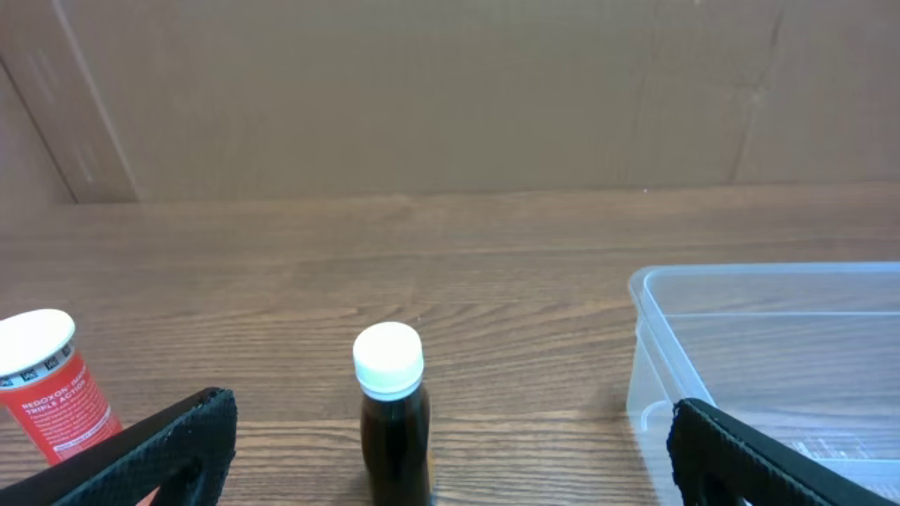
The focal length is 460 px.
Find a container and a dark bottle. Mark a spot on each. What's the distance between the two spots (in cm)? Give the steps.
Container: at (769, 338), depth ≈ 27.6 cm
Dark bottle: at (388, 363), depth ≈ 18.7 cm
Difference in the image plane ≈ 22.0 cm
Depth difference = 27.6 - 18.7 = 8.9 cm
Total distance = √(difference in the image plane² + depth difference²) = √(22.0² + 8.9²) = 23.7 cm
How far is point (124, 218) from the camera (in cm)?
58.6
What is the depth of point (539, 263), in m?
0.459
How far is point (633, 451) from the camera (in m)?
0.271
